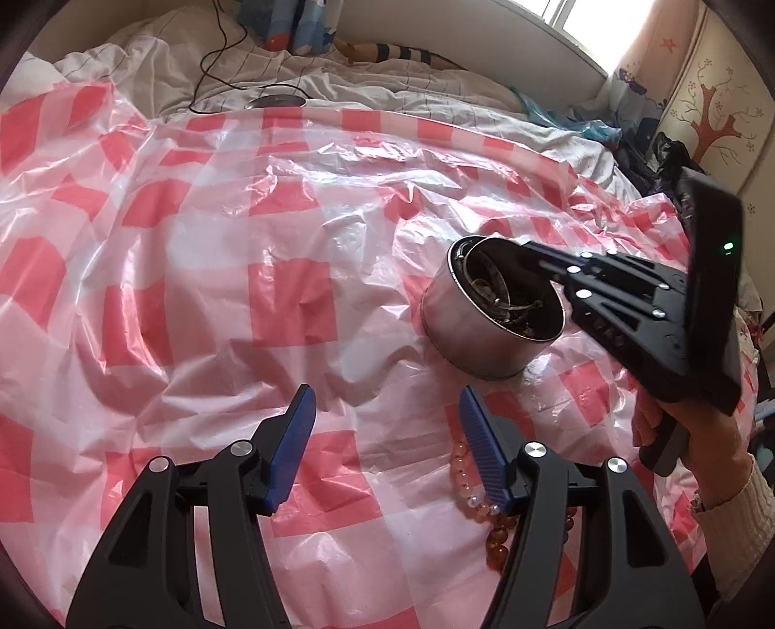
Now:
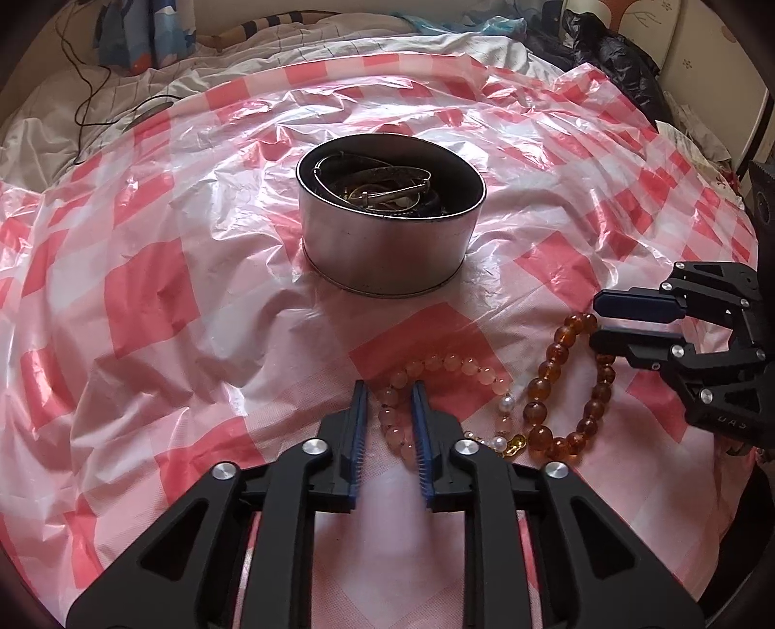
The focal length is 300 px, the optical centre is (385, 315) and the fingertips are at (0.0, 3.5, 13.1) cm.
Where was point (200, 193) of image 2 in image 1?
[350, 229]
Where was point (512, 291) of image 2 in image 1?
[552, 399]
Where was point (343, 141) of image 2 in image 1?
[482, 242]
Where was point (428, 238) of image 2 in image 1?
[517, 348]
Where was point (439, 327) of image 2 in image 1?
[503, 408]
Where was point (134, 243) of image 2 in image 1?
[283, 246]
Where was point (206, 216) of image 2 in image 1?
[356, 255]
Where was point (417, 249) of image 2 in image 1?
[511, 354]
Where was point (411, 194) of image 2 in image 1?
[514, 310]
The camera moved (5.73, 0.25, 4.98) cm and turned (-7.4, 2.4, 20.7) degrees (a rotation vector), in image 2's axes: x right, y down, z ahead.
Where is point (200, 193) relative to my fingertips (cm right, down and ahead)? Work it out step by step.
Same point in image 1: (350, 229)
Lens distortion: too large to triangulate
Depth ≈ 15.3 cm
Right of the camera ≈ -11.8 cm
Down from the camera ≈ -7.8 cm
Offset = (right, down, depth) - fingertips = (-11.8, -7.8, 15.3) - (0.0, 3.5, 13.1) = (-11.8, -11.3, 2.2) cm
Between the fingers? no
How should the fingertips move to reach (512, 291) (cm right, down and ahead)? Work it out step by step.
Same point in image 1: (552, 399)
Lens distortion: too large to triangulate
Depth ≈ 14.9 cm
Right of the camera ≈ 6.8 cm
Down from the camera ≈ -1.3 cm
Offset = (right, down, depth) - fingertips = (6.8, -1.3, 14.9) - (0.0, 3.5, 13.1) = (6.8, -4.8, 1.8) cm
Between the fingers? no
